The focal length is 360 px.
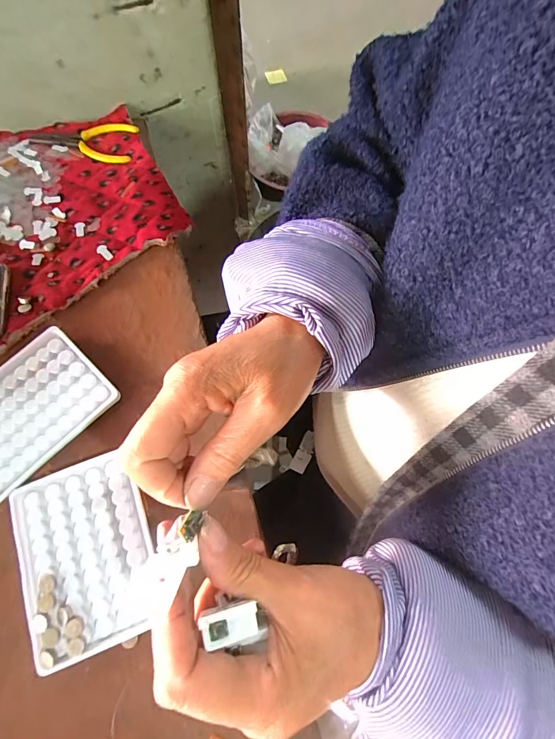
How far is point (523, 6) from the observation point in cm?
15.4

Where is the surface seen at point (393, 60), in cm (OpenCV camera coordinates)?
(8.4, -22.6, 26.6)

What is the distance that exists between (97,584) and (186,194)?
1.791ft

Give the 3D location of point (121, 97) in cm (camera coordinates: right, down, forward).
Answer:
(-18.9, -33.0, 44.1)

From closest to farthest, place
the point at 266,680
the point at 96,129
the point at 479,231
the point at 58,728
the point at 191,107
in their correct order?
the point at 266,680, the point at 479,231, the point at 58,728, the point at 96,129, the point at 191,107

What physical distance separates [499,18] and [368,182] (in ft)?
0.369

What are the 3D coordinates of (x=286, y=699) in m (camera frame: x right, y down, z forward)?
(0.004, 0.139, 0.154)

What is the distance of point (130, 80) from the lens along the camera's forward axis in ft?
1.406

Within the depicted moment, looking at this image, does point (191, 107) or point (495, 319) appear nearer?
point (495, 319)

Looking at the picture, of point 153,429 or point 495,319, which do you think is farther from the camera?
point 495,319

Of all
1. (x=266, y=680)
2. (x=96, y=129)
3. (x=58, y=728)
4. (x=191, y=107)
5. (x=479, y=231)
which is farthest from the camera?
(x=191, y=107)

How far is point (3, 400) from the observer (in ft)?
1.036

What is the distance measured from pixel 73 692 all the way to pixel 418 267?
360 millimetres

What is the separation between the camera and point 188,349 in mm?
339

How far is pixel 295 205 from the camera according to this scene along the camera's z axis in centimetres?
28.6

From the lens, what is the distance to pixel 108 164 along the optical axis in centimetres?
41.9

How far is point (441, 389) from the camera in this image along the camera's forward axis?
0.244m

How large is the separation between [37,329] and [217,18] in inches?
34.69

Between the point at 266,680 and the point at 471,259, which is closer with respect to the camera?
the point at 266,680

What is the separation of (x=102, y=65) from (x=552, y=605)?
59.7cm

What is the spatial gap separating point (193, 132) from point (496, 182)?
1.502 feet

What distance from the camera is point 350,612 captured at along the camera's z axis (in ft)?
0.591

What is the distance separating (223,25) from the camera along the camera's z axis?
33.21 inches
